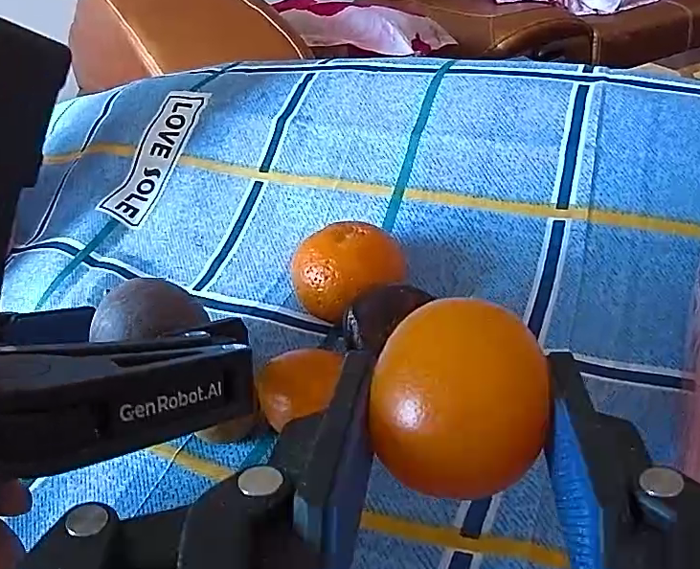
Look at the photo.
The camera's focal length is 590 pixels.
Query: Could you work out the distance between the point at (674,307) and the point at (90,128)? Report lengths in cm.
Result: 37.9 cm
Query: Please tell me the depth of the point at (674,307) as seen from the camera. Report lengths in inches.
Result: 8.6 in
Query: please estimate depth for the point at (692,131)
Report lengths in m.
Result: 0.236 m
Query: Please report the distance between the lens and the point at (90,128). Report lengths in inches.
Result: 15.0 in
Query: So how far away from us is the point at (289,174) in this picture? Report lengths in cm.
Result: 30.6 cm
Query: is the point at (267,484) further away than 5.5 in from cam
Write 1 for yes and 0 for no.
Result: 0
